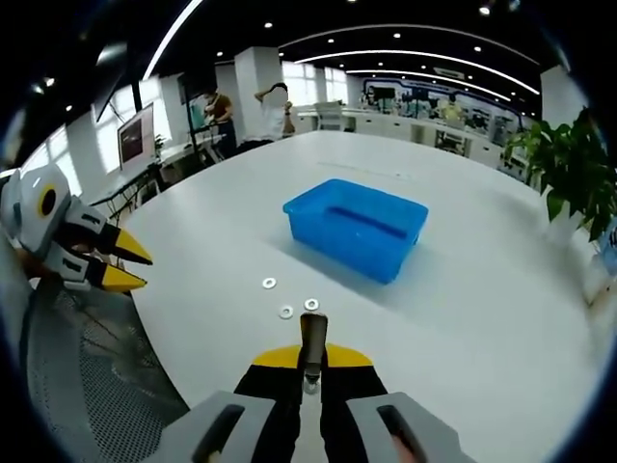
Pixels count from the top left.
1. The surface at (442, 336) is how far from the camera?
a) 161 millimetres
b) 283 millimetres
a
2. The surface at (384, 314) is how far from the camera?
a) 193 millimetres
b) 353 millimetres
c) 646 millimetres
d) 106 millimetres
a
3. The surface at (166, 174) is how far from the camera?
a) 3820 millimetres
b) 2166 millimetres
b
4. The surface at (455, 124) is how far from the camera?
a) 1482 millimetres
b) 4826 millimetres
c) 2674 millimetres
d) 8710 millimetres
c
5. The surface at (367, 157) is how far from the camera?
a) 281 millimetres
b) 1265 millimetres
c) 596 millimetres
c
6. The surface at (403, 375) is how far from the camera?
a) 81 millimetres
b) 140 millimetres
b
